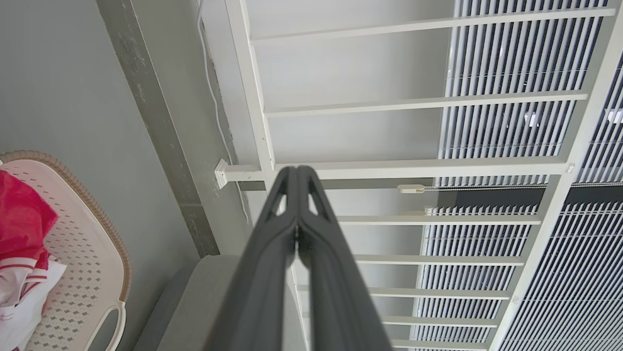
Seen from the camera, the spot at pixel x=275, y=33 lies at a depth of 91.5cm.
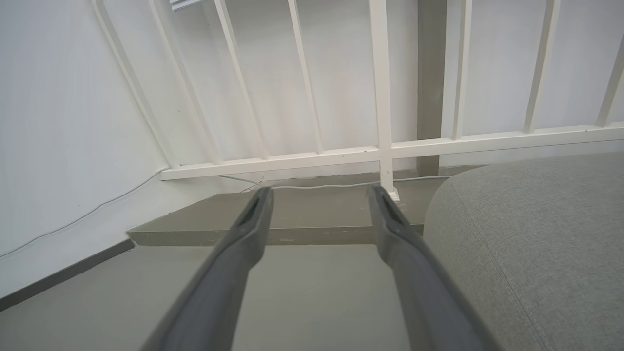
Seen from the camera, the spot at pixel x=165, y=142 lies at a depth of 84.5cm.
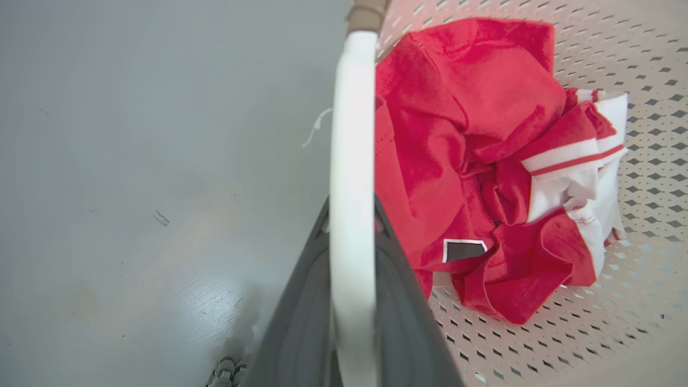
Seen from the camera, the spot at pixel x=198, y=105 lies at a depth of 34.6cm.
